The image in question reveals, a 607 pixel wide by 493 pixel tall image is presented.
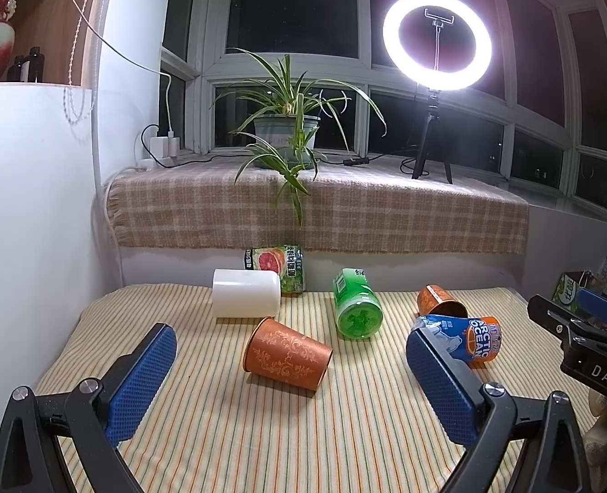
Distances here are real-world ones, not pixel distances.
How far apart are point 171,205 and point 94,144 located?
0.213m

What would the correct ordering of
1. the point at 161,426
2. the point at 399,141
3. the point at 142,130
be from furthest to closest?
the point at 399,141 → the point at 142,130 → the point at 161,426

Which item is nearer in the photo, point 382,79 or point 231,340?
point 231,340

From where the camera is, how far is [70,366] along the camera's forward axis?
0.814ft

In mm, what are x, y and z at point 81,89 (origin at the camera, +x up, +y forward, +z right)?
(289, 324, -398)

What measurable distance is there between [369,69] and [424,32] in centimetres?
63.1

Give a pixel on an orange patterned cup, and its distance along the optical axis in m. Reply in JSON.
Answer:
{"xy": [285, 359], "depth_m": 0.273}

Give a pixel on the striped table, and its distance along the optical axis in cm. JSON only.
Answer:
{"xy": [287, 461], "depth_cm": 20.3}

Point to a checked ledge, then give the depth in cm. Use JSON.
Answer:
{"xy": [315, 216], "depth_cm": 48.9}

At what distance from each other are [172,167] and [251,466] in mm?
622

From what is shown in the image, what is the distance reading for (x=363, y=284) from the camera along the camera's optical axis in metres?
0.408

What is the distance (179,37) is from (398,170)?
99.9 centimetres

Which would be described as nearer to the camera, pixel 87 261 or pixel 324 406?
pixel 324 406

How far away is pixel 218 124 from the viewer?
1.122 metres

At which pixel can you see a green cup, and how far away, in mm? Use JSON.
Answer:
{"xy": [356, 311], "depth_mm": 359}

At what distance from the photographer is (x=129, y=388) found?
0.065m

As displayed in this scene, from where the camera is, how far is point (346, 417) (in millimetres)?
254

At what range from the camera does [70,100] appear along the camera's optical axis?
0.999 feet

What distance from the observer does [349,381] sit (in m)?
0.305

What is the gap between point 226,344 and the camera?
13.85 inches

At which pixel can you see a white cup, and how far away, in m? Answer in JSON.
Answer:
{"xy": [246, 292], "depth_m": 0.382}

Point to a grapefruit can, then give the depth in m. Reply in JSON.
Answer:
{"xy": [278, 266], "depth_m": 0.448}

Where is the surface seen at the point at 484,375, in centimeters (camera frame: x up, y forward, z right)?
(-17.6, 29.6, 25.2)
